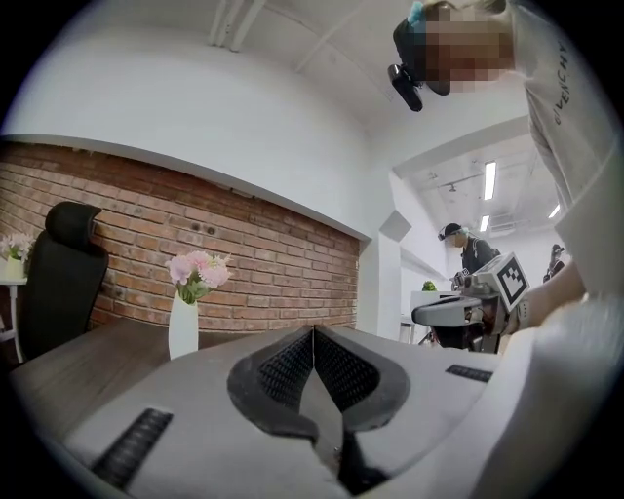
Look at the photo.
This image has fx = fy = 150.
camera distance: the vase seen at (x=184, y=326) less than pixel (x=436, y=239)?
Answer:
yes
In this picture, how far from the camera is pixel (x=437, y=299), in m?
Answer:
1.174 metres
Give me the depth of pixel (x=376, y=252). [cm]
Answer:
110.7 centimetres
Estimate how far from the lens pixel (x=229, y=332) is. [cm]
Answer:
57.6 centimetres
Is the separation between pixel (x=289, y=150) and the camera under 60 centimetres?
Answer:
no
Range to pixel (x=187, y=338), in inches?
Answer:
10.1 inches
